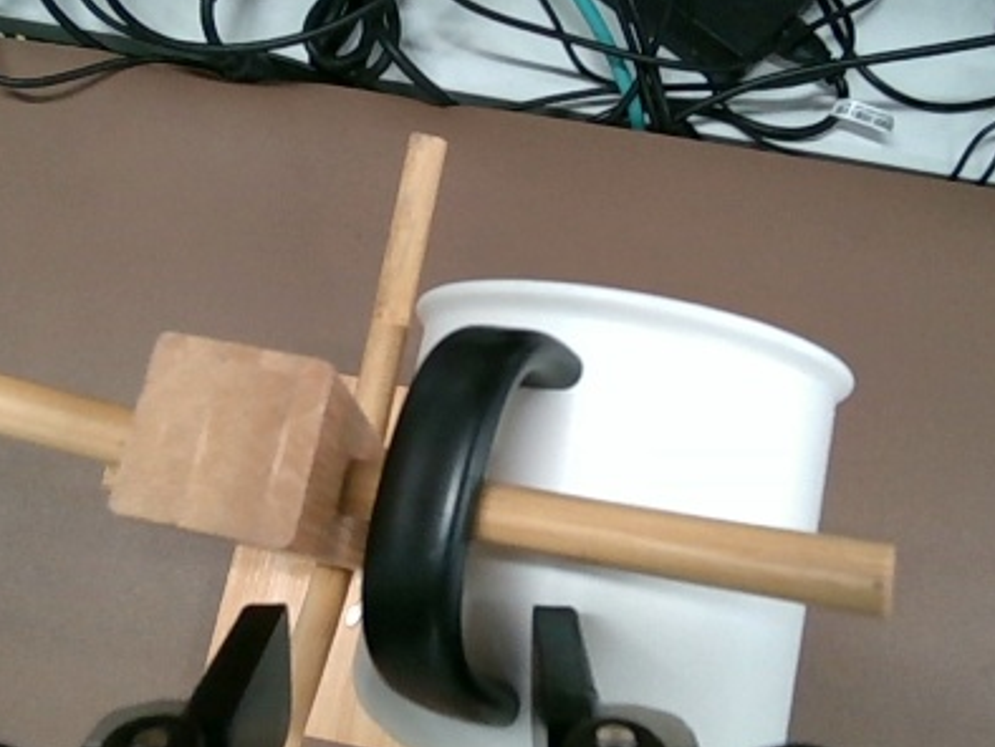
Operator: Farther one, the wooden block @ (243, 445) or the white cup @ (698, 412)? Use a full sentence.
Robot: Measured from the camera, the farther of the wooden block @ (243, 445) and the white cup @ (698, 412) is the white cup.
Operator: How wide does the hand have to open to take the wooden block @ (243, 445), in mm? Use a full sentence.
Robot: A gripper closing on the wooden block @ (243, 445) needs an opening of about 32 mm.
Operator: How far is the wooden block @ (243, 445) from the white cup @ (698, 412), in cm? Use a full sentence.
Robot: The straight-line distance between the wooden block @ (243, 445) and the white cup @ (698, 412) is 8.1 cm.
